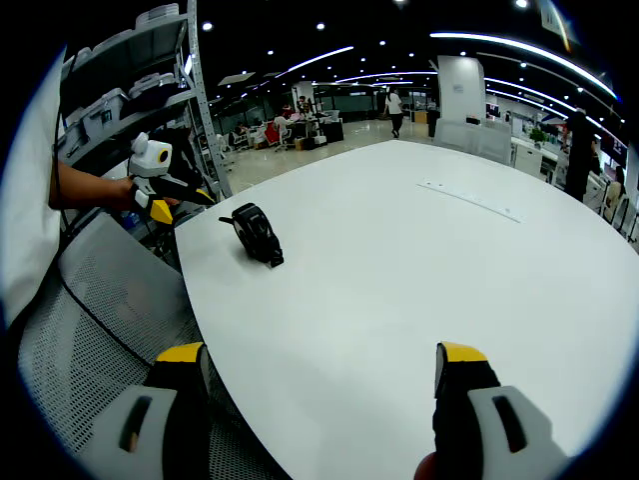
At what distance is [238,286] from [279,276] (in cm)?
6.7

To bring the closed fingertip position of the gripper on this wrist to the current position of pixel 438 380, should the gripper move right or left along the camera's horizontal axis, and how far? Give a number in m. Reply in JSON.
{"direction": "right", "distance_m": 0.055}

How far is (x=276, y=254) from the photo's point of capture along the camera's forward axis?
32.9 centimetres

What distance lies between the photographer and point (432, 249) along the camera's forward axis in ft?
1.01

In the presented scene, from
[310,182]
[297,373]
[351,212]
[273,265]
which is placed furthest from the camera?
[310,182]

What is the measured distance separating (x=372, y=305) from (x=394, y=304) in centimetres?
2.7

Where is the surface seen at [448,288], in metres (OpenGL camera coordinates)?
(0.167, -0.055, -0.243)

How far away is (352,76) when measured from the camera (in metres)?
5.00

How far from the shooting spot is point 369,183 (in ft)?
1.80

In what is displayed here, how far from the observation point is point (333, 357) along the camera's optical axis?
0.20 metres

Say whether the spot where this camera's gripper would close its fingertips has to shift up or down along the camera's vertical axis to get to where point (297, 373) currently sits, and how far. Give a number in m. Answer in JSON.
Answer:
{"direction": "down", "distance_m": 0.068}

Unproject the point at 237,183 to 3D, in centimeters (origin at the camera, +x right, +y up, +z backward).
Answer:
(-143.3, 106.2, -318.9)

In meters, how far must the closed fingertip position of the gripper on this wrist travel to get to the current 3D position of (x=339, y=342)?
0.10

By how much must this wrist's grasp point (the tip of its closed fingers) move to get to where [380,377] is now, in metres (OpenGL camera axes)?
(0.052, -0.065, -0.048)

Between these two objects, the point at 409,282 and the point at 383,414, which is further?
the point at 409,282

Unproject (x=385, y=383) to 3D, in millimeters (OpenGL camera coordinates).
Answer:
(60, -131, -167)

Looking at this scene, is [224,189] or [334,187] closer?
[334,187]

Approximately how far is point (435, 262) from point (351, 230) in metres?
0.16

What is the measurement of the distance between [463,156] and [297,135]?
14.802 ft

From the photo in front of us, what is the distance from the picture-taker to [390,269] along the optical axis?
289 millimetres

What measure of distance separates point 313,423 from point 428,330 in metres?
0.16

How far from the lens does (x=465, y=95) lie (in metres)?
3.38

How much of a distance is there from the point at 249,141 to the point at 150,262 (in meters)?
5.96

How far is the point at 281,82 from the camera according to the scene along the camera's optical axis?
15.932 ft

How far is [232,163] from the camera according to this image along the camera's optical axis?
4419 mm

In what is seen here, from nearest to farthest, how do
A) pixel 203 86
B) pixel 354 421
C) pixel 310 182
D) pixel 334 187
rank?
pixel 354 421, pixel 334 187, pixel 310 182, pixel 203 86

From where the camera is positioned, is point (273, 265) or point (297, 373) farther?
point (273, 265)
